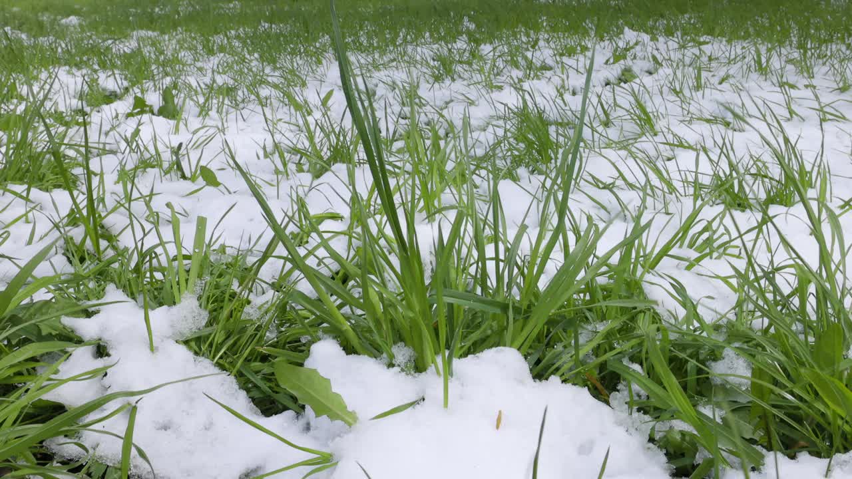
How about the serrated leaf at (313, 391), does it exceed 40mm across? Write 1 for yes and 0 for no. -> 0
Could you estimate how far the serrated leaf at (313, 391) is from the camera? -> 34.0cm, roughly.
